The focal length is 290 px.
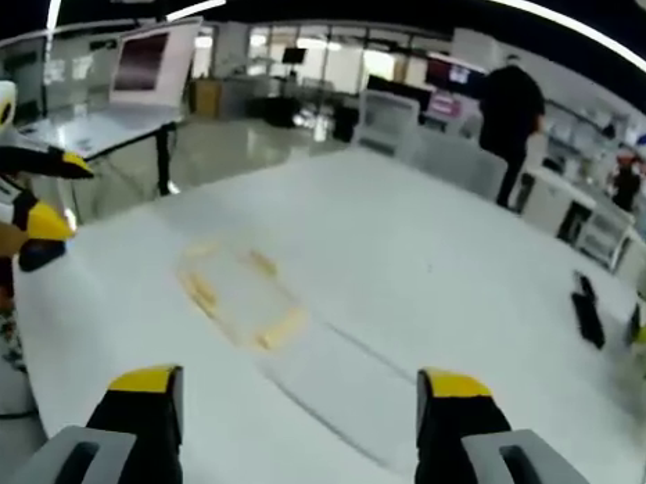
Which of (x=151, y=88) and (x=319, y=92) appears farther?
(x=319, y=92)

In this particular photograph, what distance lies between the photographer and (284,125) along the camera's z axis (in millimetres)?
4671

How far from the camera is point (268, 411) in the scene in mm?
245

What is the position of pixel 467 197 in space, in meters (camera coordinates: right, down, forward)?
(0.482, -0.145, 0.885)

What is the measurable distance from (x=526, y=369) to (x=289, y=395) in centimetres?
34.0

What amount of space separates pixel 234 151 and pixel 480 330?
11.617ft

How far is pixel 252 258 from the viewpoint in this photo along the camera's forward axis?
436 mm

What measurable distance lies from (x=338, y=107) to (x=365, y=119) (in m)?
2.725

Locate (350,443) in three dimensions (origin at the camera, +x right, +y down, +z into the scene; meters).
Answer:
(0.030, 0.189, 0.230)

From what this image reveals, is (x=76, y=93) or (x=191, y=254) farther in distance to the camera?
(x=76, y=93)

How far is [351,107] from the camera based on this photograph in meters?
4.625

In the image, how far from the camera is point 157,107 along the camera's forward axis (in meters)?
0.551

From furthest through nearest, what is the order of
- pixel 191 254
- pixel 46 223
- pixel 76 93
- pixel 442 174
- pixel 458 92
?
1. pixel 76 93
2. pixel 458 92
3. pixel 442 174
4. pixel 191 254
5. pixel 46 223

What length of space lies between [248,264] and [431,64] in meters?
3.296

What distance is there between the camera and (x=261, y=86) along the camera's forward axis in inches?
181.46

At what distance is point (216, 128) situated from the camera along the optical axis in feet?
13.736

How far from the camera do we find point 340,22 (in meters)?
4.608

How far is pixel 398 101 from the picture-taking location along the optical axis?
80.39 inches

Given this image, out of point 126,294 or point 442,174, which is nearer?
point 126,294

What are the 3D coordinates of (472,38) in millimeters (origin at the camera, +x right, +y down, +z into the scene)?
(2930, -3794, 4036)

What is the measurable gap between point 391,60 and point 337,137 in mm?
2049

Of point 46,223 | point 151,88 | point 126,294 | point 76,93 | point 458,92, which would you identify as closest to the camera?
point 46,223

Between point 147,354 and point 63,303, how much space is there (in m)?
0.163
